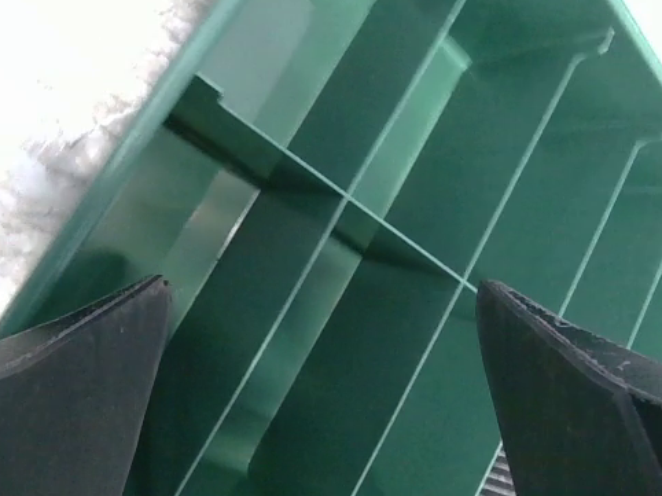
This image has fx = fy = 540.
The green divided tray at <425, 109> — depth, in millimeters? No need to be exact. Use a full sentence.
In camera coordinates, the green divided tray at <425, 109> has a depth of 261 mm.
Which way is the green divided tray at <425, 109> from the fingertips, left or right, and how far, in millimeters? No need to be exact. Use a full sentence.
Centering the tool tip on the green divided tray at <425, 109> calls for a sideways translation of 44 mm right.
